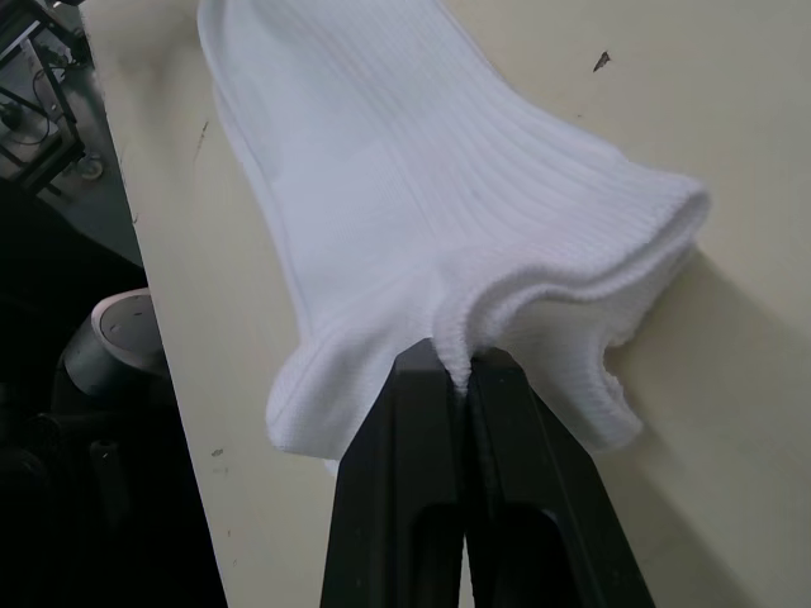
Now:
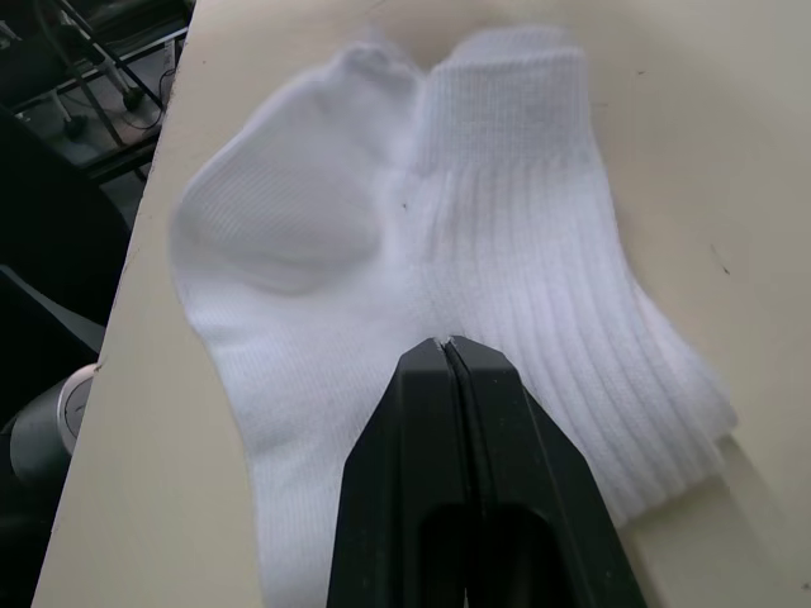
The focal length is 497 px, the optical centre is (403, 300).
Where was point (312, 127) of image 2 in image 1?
out of view
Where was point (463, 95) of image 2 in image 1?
out of view
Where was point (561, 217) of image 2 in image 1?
out of view
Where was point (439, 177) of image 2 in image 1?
out of view
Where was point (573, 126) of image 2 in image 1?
out of view
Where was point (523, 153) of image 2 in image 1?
out of view
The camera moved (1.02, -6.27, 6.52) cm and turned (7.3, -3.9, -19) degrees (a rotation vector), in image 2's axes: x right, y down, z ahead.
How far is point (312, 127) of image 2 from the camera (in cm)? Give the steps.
In image 1: out of view, so can't triangulate
Estimated depth ≈ 13.3 cm
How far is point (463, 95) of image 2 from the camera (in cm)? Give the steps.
In image 1: out of view, so can't triangulate
Estimated depth ≈ 11.7 cm
